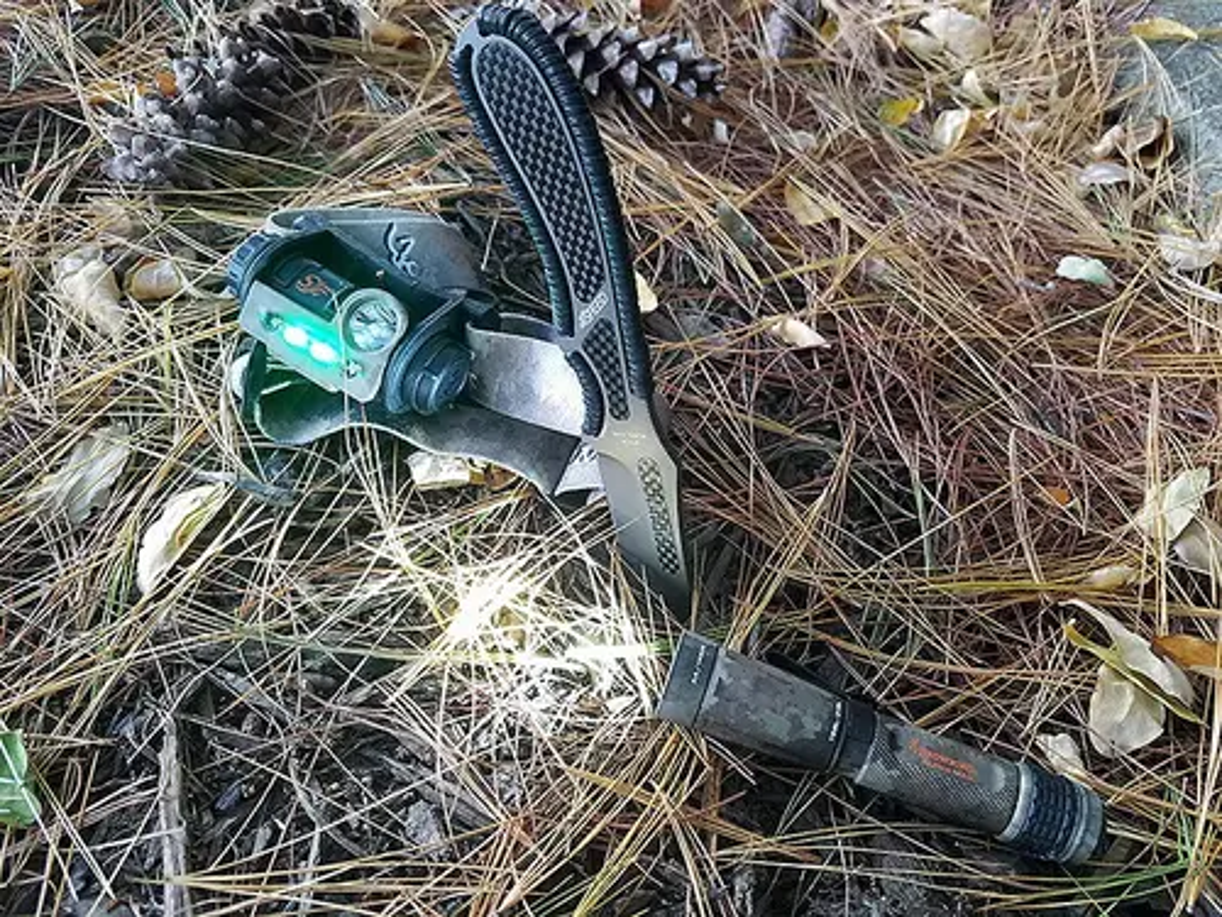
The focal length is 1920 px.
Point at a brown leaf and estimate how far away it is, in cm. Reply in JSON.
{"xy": [1137, 143], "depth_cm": 72.9}
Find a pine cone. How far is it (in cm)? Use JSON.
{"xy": [634, 62], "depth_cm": 71.3}
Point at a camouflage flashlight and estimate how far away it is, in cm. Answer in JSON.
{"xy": [878, 751], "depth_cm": 57.0}
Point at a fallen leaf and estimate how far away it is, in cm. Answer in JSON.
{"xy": [1137, 661], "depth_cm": 59.3}
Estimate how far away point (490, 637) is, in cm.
60.2
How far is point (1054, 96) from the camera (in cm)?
75.0
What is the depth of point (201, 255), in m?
0.70
